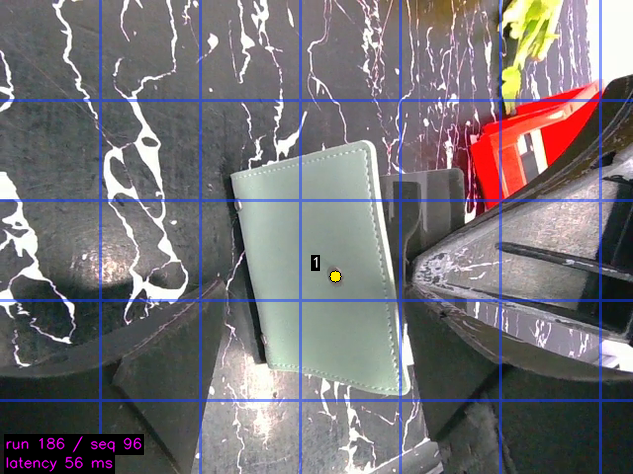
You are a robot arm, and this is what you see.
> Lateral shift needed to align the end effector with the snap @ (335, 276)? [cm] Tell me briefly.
Close to 0.9cm to the right.
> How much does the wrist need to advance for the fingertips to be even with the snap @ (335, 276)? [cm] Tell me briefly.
1.3cm more.
